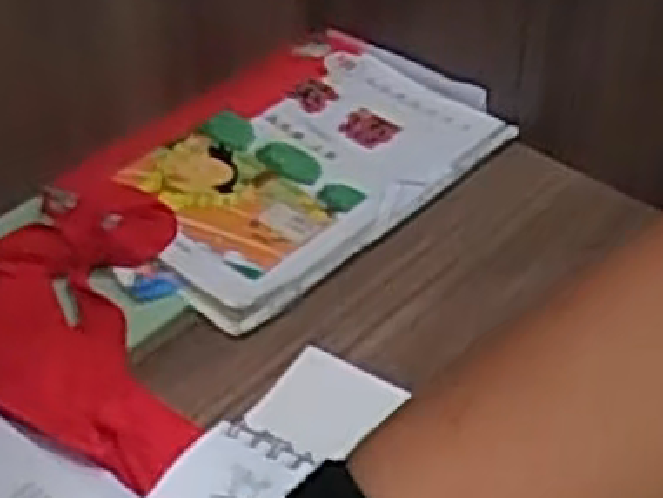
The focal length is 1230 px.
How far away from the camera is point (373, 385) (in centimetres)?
68.5

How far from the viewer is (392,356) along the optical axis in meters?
0.71

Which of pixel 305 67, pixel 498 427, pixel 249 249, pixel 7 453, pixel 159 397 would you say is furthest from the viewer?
pixel 305 67

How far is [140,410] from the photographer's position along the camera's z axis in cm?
65.9

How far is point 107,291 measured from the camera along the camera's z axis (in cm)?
72.4

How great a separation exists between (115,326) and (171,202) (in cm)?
9.6

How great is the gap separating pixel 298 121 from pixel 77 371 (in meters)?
0.26

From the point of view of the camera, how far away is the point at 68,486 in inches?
23.63

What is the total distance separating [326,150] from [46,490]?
12.55 inches

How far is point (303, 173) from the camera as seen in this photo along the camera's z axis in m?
0.81

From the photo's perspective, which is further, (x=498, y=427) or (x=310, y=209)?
(x=310, y=209)

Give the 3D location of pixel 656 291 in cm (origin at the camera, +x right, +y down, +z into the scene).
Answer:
(8.6, 1.1, 32.4)

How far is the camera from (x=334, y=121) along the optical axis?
849mm

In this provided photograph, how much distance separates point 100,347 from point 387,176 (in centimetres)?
22.2

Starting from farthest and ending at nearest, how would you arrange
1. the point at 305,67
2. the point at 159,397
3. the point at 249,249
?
the point at 305,67, the point at 249,249, the point at 159,397

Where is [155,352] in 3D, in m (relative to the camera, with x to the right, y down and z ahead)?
(-0.100, 0.058, 0.705)

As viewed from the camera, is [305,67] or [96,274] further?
[305,67]

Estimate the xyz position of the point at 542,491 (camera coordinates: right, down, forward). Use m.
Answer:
(0.056, 0.064, 0.330)

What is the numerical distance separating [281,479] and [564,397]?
0.32 meters

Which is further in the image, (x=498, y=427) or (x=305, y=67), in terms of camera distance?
(x=305, y=67)

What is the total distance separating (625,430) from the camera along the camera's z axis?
0.32 metres

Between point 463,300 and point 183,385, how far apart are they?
17.6 centimetres

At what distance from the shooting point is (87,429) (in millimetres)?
639
